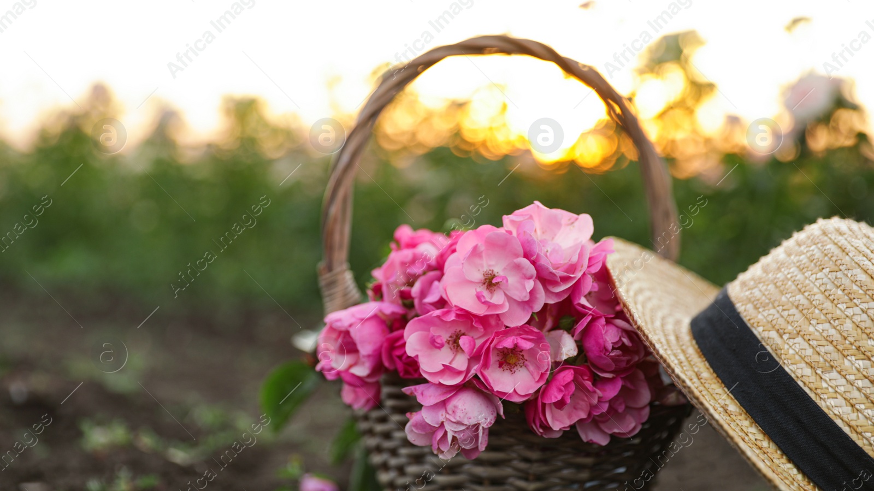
Find the depth of the rose bouquet. Measure in mm. Digits only.
=> 416
From where the camera stands, is the pink rose at (452, 419) or the basket handle closer?
=> pink rose
Could you estimate how far point (303, 383) is from the camera (mm)? Digits only.
=> 684
How far does the camera sit from point (474, 294) (mm)? Digits only.
=> 417
